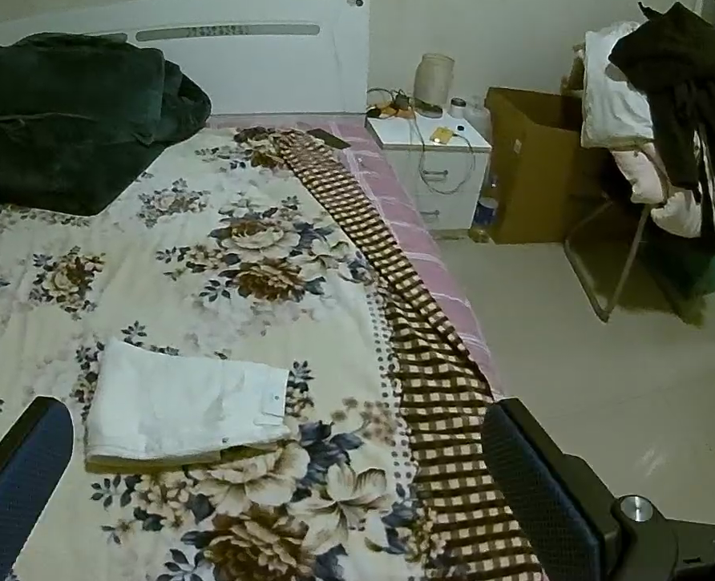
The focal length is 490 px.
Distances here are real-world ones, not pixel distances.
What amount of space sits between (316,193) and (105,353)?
0.728m

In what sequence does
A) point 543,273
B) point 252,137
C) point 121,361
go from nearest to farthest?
point 121,361 → point 252,137 → point 543,273

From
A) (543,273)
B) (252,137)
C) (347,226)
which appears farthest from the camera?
(543,273)

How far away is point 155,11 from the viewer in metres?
1.477

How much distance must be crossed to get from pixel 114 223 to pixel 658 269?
227.8 cm

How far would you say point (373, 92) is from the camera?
1.922 meters

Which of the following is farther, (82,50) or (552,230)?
(552,230)

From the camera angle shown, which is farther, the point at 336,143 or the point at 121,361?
the point at 336,143

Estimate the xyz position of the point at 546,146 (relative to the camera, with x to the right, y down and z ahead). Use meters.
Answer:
(0.762, -0.550, 1.794)

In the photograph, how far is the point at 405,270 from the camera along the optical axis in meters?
1.108

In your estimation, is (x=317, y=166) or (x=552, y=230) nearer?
(x=317, y=166)

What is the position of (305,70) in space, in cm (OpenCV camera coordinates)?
(-17.8, -83.8, 174.0)

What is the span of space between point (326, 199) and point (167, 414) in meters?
0.750

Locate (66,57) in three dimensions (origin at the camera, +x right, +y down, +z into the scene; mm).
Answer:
(-924, -762, 1267)

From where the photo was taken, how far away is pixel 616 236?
215.4cm

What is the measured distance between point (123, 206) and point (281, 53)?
0.887 meters

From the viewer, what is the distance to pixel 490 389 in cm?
88.5

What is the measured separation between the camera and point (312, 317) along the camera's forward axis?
0.975 meters

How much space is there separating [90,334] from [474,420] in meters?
0.750

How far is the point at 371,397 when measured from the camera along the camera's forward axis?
0.844 meters

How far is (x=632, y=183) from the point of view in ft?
4.931

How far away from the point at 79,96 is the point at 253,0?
0.734m

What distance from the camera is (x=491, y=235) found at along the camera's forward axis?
2.146 metres
